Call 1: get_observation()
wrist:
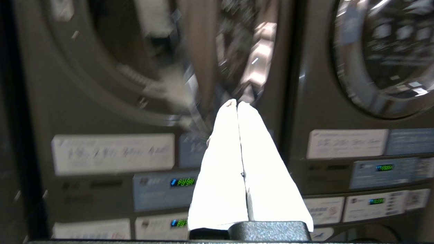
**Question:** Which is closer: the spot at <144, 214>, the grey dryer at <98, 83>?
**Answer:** The grey dryer at <98, 83>, by the look of it.

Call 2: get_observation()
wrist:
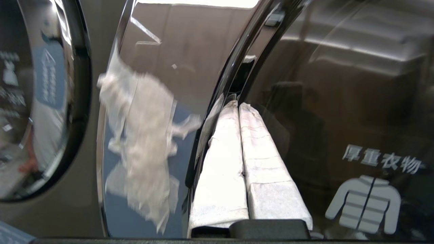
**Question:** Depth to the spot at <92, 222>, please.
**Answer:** Roughly 39.2 centimeters.

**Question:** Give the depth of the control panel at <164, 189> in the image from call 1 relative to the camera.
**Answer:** Roughly 62.3 centimeters from the viewpoint.

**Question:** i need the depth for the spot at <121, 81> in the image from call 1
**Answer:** The depth is 55.4 centimeters.

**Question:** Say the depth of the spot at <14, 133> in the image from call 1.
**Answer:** 53.4 centimeters or so.

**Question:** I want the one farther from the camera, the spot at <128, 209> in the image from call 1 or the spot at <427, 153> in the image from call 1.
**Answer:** That's the spot at <427, 153> in the image from call 1.

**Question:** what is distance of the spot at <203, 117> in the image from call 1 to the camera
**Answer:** Its depth is about 59.9 centimeters.

